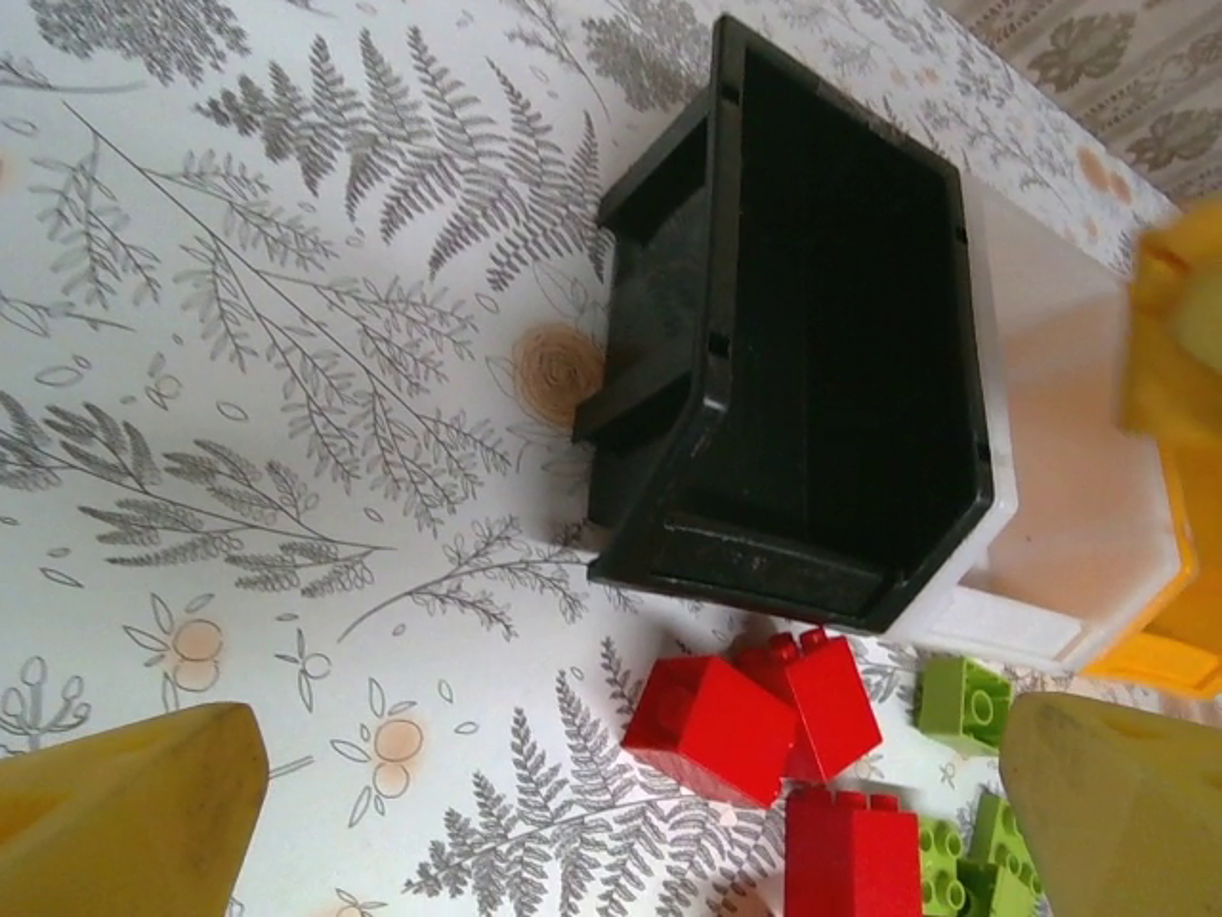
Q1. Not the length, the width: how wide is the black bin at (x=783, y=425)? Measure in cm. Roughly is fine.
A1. Approximately 13 cm.

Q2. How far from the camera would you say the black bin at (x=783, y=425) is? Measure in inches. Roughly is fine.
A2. Looks like 12 in.

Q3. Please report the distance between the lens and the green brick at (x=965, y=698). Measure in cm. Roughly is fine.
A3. 30 cm or so.

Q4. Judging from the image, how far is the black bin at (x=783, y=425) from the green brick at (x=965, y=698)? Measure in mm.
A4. approx 133 mm

